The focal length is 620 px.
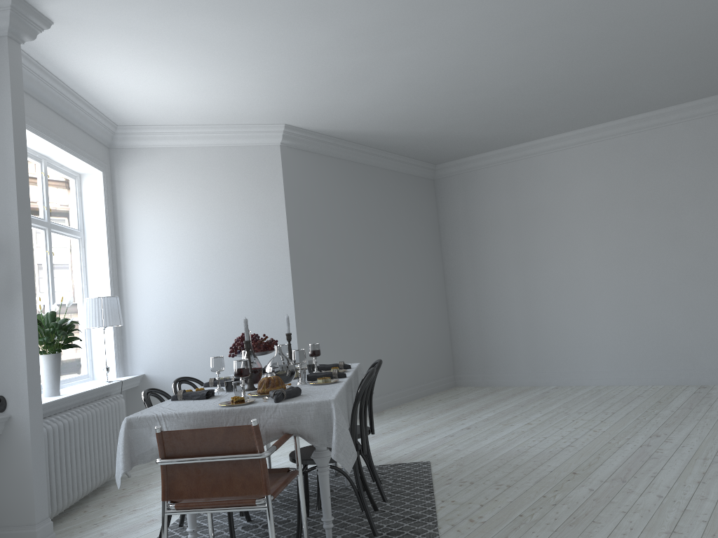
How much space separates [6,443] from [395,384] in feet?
16.7

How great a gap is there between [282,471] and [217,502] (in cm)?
51

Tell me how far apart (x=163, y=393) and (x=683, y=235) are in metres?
6.39

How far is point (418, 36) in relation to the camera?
15.9 ft

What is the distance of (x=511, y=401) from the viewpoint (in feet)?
24.6

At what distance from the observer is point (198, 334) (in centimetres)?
642

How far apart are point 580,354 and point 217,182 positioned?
5.16m

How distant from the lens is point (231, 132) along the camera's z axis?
661 centimetres

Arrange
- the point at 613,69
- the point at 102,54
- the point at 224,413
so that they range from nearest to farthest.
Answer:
the point at 224,413 < the point at 102,54 < the point at 613,69

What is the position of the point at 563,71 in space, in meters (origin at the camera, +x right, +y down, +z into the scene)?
(1.95, -1.89, 5.95)

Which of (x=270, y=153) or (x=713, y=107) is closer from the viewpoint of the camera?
(x=270, y=153)

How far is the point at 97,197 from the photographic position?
242 inches

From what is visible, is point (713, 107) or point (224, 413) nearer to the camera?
point (224, 413)

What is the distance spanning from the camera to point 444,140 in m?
8.03

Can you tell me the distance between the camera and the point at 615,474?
4172mm

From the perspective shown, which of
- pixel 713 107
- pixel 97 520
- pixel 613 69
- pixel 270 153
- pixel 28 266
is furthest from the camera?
pixel 713 107

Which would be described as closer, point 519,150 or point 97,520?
point 97,520

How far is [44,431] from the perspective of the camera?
13.4 ft

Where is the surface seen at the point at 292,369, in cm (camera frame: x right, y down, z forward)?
(-42, 63, 389)

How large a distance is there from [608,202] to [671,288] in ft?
4.37

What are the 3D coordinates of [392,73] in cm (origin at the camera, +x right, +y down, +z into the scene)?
(30, -175, 559)

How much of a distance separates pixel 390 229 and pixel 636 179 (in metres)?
3.17

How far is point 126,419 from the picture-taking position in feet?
9.98
